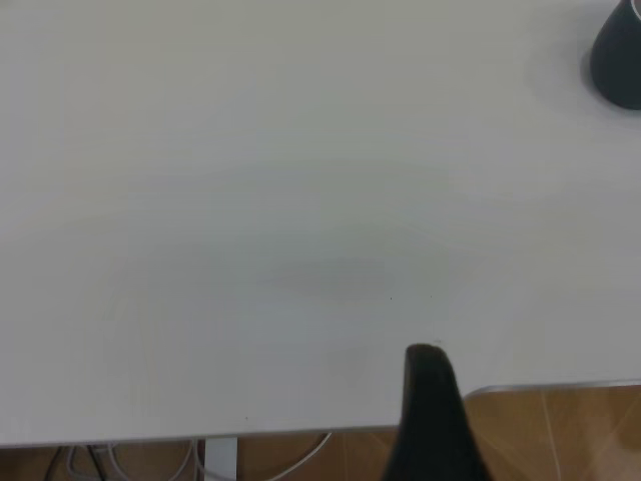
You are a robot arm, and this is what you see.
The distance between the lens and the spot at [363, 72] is 58 centimeters.
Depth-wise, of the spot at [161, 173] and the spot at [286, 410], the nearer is the spot at [286, 410].
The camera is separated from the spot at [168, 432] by 44 centimeters.
